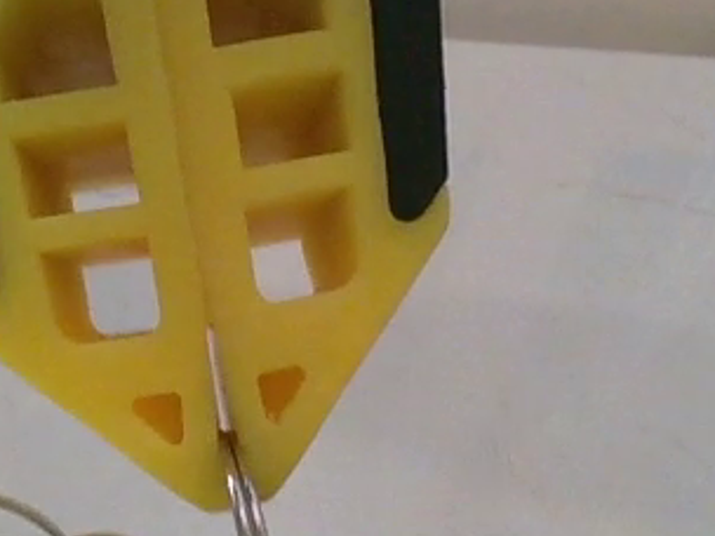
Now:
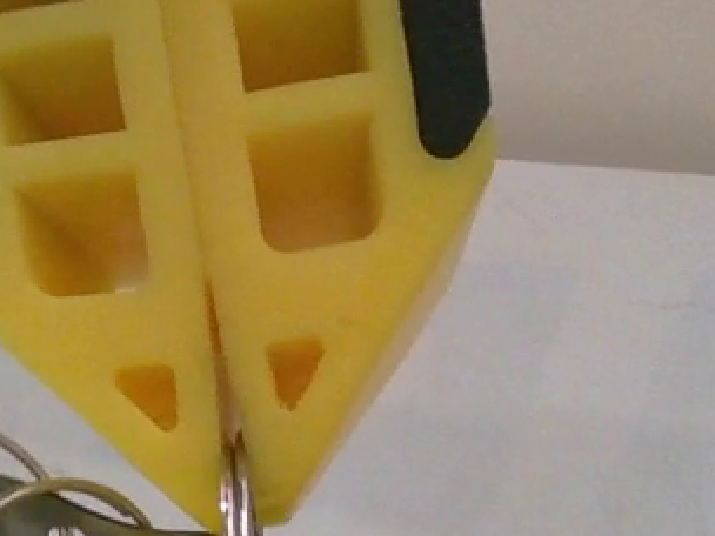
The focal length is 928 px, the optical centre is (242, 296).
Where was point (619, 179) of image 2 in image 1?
[526, 59]
